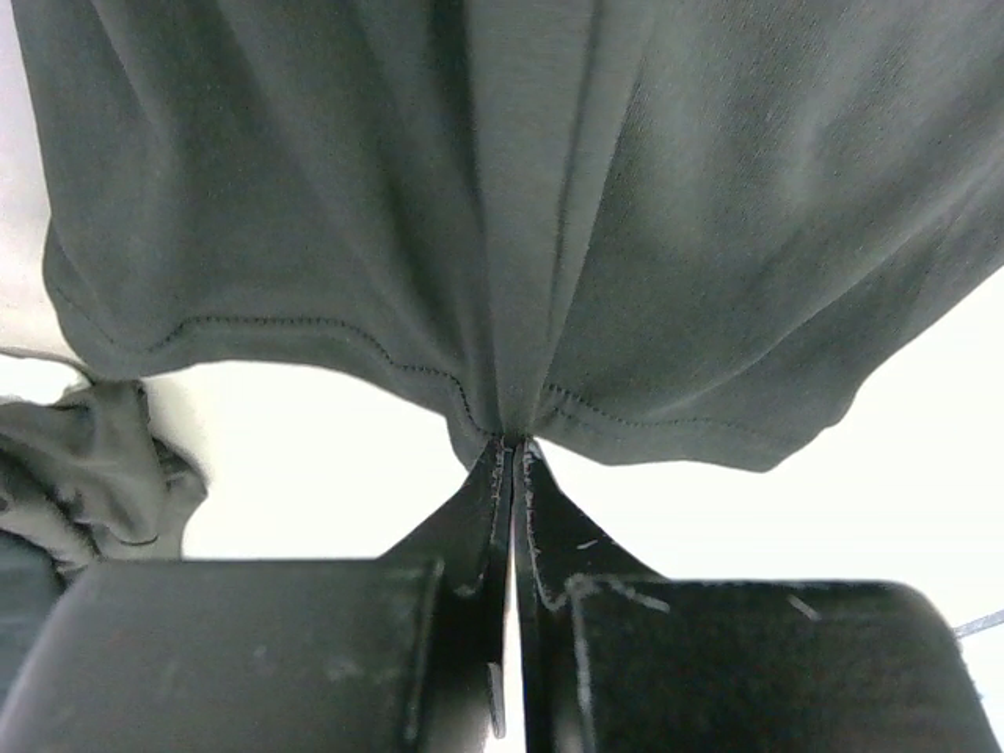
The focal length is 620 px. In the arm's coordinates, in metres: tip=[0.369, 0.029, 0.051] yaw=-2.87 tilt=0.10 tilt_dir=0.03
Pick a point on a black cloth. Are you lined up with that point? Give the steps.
Black cloth: at (629, 231)
Going straight down, the gripper lands at: (521, 401)
Error right in the picture ~ 0.022 m
Error up in the picture ~ 0.047 m
Picture right, in the arm's axes = (cos(yaw), sin(yaw)) = (cos(-2.87), sin(-2.87)) = (-0.963, -0.268)
Picture up, in the arm's axes = (-sin(yaw), cos(yaw)) = (0.268, -0.963)
Move = error right * picture right + error up * picture up = 0.022 * (-0.963, -0.268) + 0.047 * (0.268, -0.963) = (-0.009, -0.051) m
Target = tip + move = (0.369, 0.029) + (-0.009, -0.051) = (0.360, -0.022) m
Distance to move = sqrt((-0.009)**2 + (-0.051)**2) = 0.052 m
Lined up (within 0.02 m)? 0.052 >= 0.02, so no
